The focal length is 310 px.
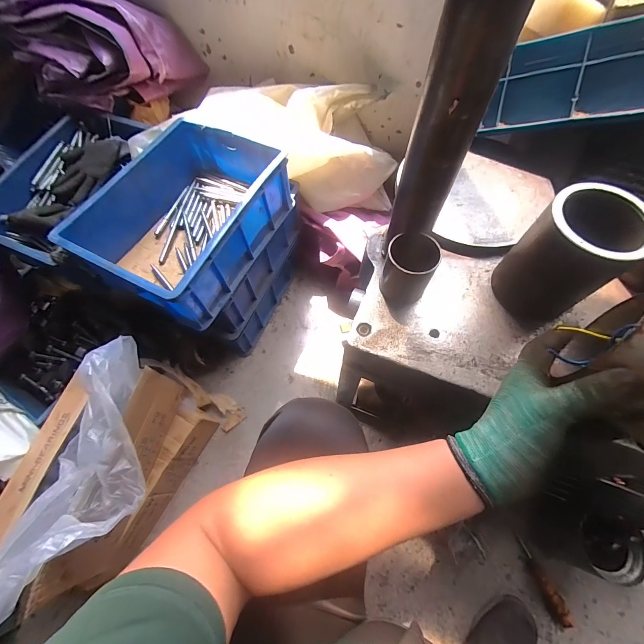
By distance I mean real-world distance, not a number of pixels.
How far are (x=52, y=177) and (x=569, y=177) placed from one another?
1.115 meters

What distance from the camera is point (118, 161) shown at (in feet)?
2.417

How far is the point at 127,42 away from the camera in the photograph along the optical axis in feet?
2.258

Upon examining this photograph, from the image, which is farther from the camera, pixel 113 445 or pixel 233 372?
pixel 233 372

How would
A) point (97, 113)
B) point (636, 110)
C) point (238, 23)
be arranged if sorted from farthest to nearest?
point (238, 23), point (97, 113), point (636, 110)

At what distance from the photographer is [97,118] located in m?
0.755

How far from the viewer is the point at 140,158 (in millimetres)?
660

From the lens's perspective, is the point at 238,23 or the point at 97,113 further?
the point at 238,23

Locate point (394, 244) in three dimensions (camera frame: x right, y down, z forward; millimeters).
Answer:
(98, -104, 422)

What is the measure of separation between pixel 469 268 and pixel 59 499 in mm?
712

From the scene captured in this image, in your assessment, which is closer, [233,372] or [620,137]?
[620,137]

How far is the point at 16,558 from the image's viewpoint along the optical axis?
416 mm

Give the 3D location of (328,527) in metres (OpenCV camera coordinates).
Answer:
(0.005, 0.176, 0.267)

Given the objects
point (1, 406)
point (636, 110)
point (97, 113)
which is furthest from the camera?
point (97, 113)

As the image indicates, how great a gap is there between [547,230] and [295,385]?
66.5cm

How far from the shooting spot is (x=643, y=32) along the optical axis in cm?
42.2

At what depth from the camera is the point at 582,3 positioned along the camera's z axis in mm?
505

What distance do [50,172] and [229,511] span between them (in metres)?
0.889

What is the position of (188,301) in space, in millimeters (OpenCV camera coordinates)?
(-245, -38, 574)

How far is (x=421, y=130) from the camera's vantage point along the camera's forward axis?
0.325 m

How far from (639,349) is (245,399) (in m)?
0.799

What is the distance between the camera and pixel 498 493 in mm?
248

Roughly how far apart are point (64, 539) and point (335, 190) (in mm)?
841
